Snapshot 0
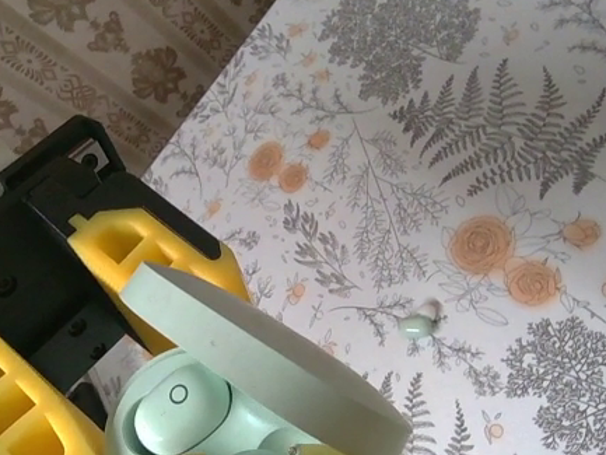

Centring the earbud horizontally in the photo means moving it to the right.
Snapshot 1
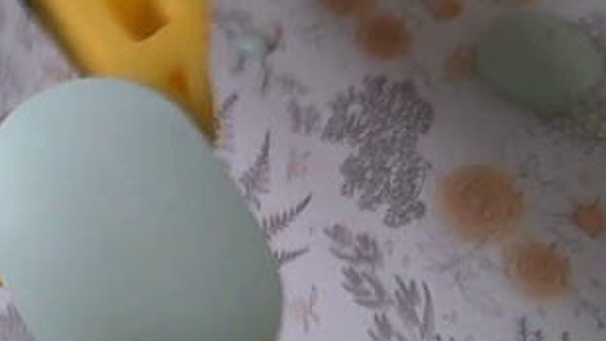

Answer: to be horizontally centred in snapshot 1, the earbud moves left.
